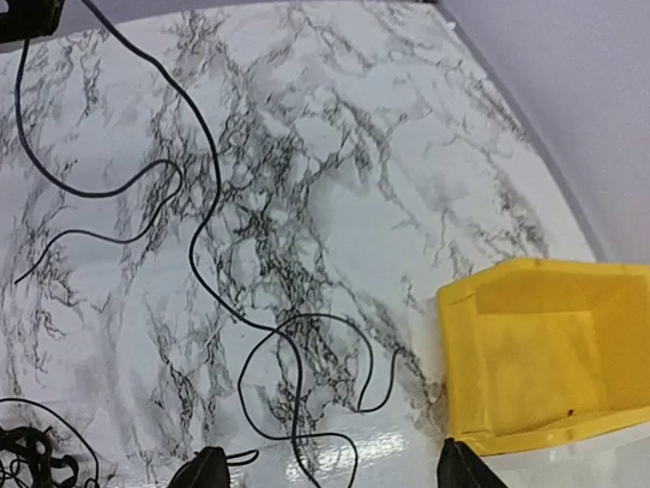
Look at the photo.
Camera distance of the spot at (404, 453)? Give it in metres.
The camera is separated from the spot at (404, 453) by 0.25 m.
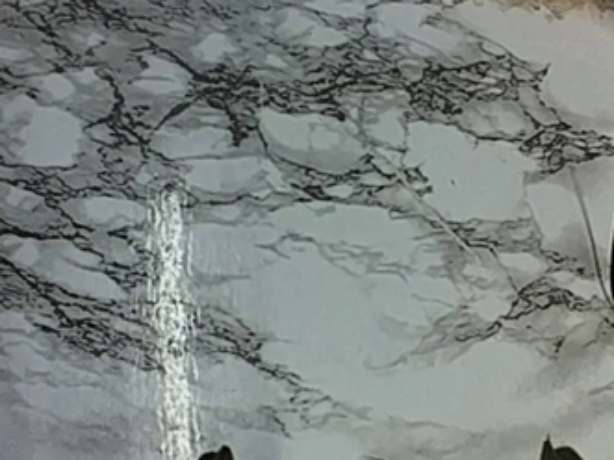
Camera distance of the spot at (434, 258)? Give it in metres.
The camera is separated from the spot at (434, 258) by 0.22 m.
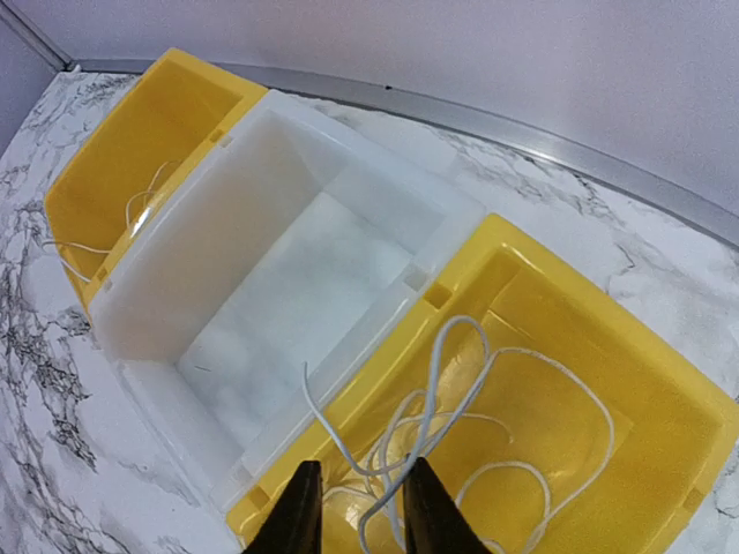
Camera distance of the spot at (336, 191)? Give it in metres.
The camera is separated from the spot at (336, 191) by 0.21 m.
